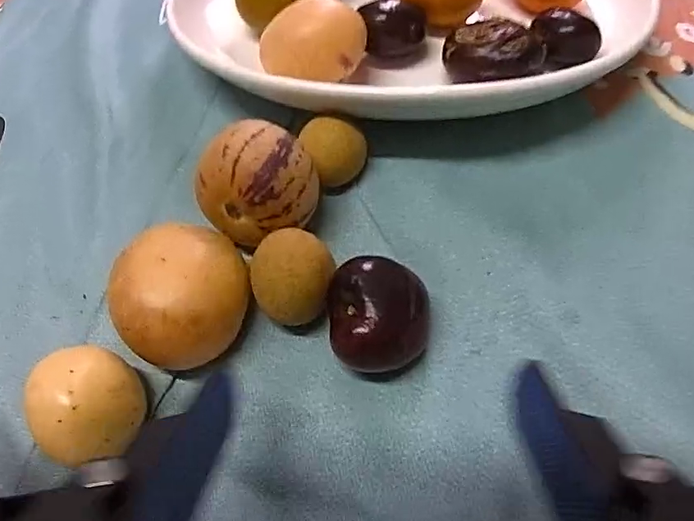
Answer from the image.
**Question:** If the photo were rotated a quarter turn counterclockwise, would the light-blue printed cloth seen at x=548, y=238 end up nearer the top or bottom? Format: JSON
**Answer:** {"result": "top"}

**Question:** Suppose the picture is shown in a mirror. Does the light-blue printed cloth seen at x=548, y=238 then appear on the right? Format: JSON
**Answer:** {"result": "no"}

